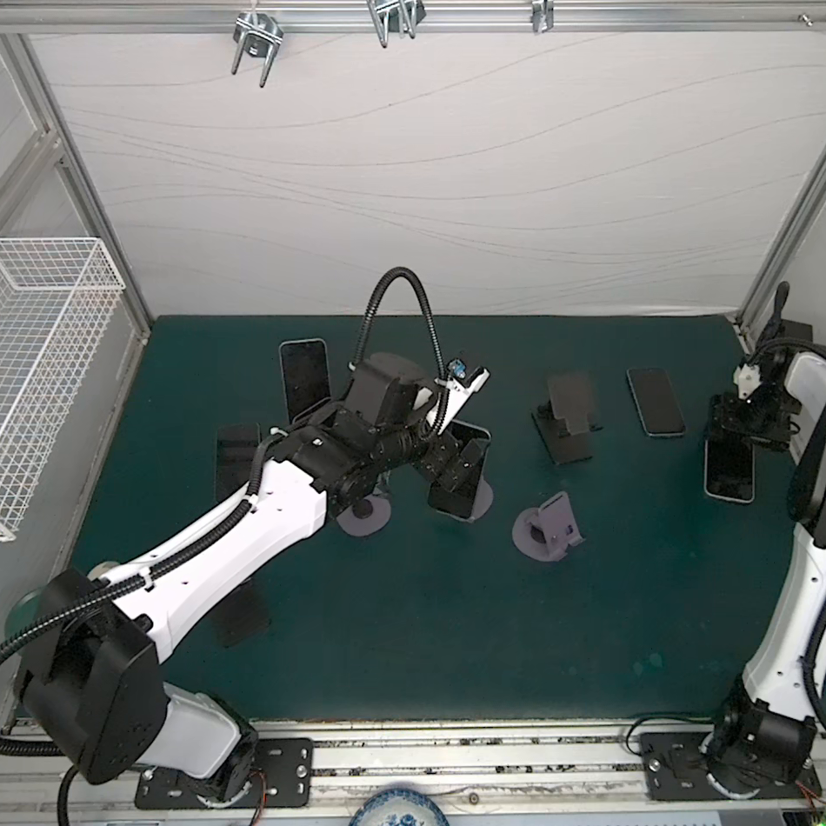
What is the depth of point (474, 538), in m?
0.96
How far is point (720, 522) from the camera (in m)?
1.01
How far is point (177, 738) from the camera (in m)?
0.55
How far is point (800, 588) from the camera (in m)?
0.64
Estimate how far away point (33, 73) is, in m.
0.88
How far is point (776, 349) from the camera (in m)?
0.83
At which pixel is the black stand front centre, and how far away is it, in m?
(246, 612), 0.873 m
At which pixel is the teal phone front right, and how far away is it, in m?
(656, 398), 1.119 m
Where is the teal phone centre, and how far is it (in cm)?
(447, 491), 73.2 cm
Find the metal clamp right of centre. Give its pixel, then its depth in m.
(542, 15), 0.797 m
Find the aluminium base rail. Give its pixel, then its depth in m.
(483, 773), 0.766 m
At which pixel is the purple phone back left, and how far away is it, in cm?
(303, 360), 97.9 cm
